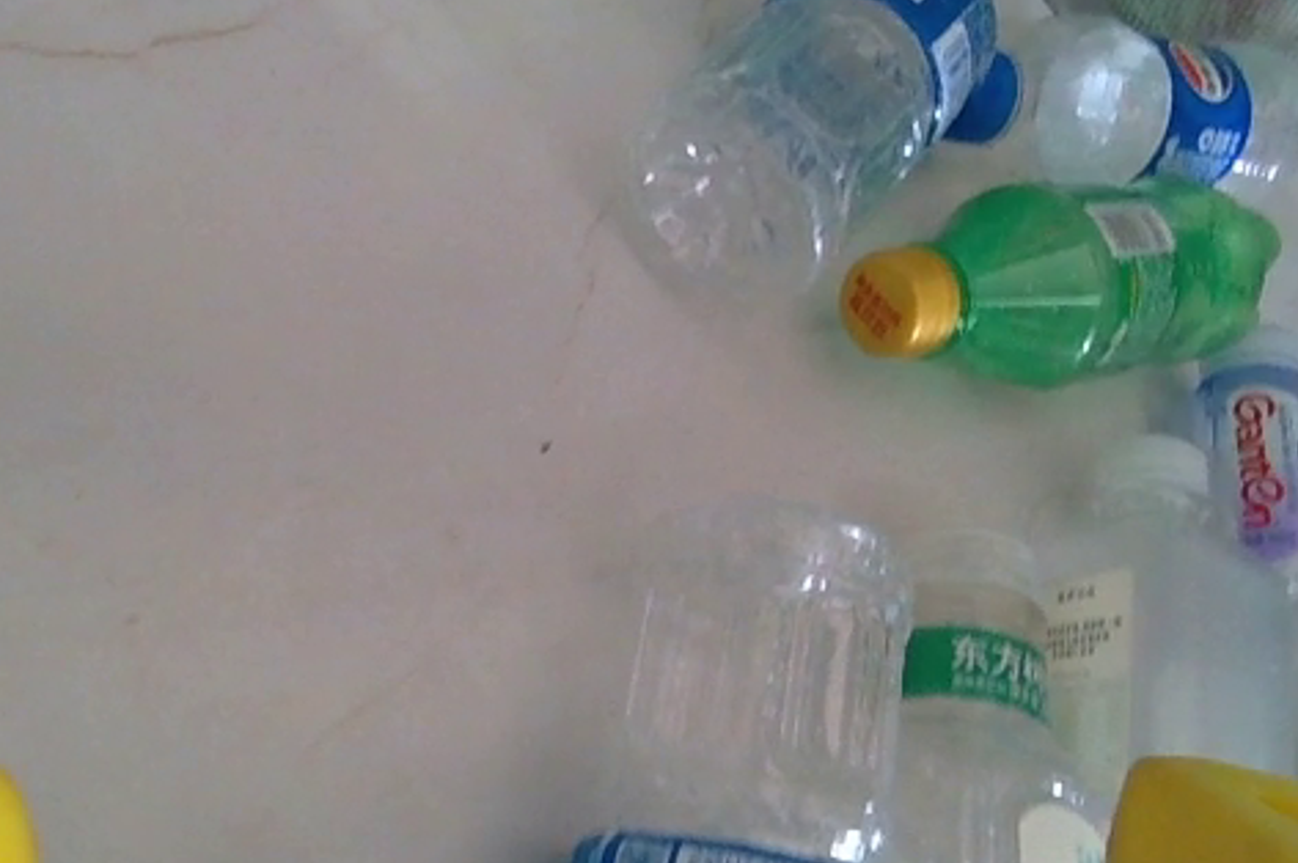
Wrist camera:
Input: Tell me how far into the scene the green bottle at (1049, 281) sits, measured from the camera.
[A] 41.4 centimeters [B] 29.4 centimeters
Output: [B] 29.4 centimeters
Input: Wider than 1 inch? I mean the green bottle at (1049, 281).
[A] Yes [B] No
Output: [A] Yes
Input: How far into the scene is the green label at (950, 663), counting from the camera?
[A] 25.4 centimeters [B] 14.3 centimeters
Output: [A] 25.4 centimeters
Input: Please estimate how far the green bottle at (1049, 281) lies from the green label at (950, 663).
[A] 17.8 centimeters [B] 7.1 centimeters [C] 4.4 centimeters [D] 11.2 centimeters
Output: [D] 11.2 centimeters
